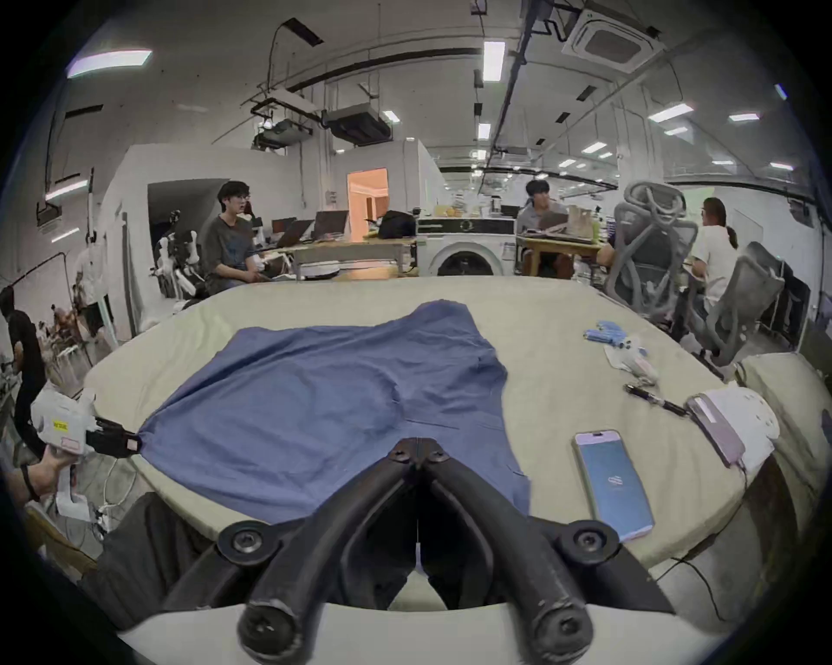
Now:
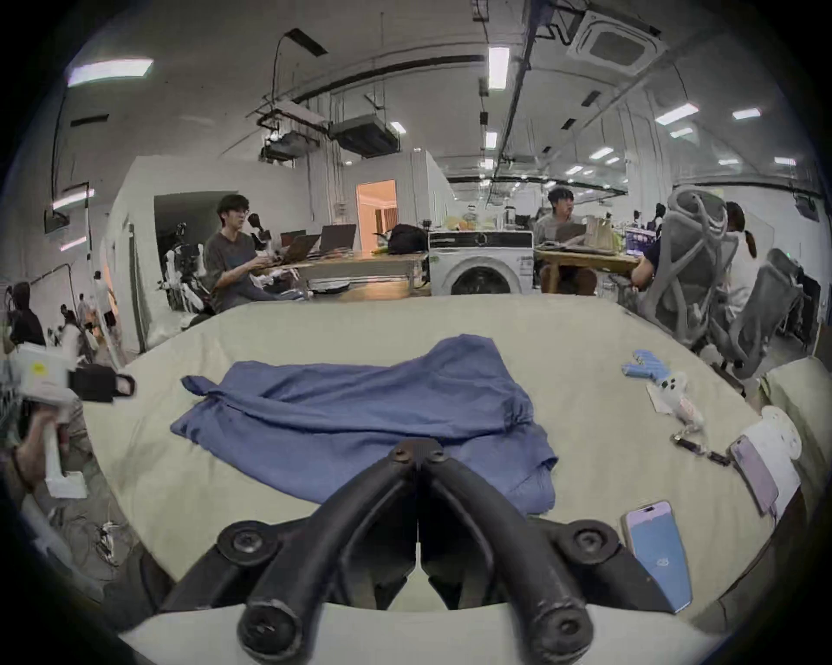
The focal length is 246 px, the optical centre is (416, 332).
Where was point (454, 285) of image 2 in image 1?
[440, 268]
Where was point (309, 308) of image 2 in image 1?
[304, 285]
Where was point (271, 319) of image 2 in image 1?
[268, 297]
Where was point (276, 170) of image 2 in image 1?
[269, 158]
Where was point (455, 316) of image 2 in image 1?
[437, 292]
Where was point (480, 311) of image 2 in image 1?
[461, 289]
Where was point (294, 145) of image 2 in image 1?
[287, 133]
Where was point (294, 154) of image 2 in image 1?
[287, 142]
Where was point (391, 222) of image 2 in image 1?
[381, 209]
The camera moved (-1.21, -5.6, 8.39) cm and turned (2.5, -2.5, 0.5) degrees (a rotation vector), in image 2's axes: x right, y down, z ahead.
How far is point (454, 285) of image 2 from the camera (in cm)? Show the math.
Same point in image 1: (440, 268)
Lens distortion: small
With the camera's turn undone = (440, 268) rotated by (-2.5, 2.5, -0.5) degrees = (450, 279)
Shift in y = 279 − 285 = -6 px, too small to triangulate
Depth by eye ≈ 139.4 cm
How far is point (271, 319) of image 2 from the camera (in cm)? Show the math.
Same point in image 1: (268, 297)
Lens distortion: too large to triangulate
Depth by eye ≈ 93.3 cm
